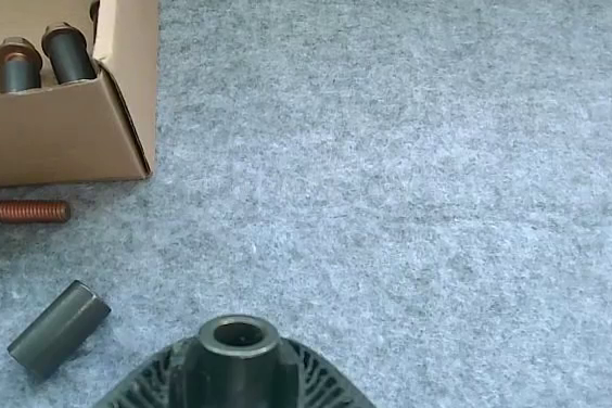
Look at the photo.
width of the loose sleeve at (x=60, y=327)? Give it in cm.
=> 1.8 centimeters
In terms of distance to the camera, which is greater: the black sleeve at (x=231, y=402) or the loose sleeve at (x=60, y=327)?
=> The loose sleeve
